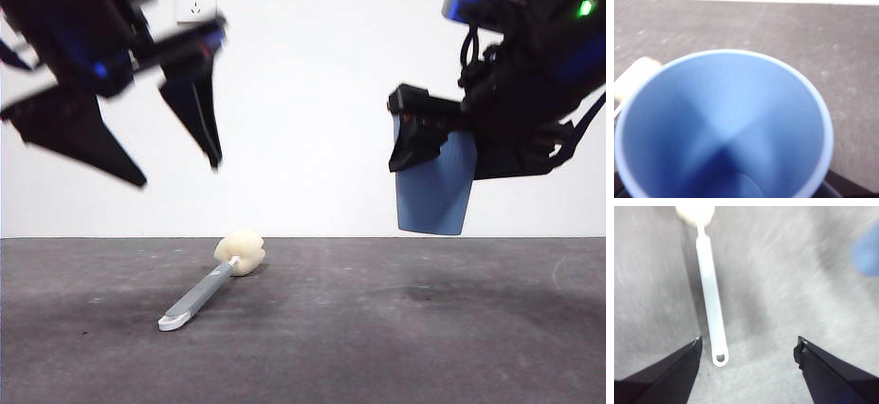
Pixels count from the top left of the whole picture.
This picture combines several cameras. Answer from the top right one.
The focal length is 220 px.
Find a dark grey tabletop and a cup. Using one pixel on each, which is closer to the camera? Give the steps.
Dark grey tabletop: at (800, 40), depth ≈ 43.3 cm
Cup: at (724, 138), depth ≈ 13.4 cm
Comparison: 13.4 < 43.3
Answer: cup
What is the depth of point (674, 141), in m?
0.112
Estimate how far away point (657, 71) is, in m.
0.093
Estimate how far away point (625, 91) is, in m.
0.310
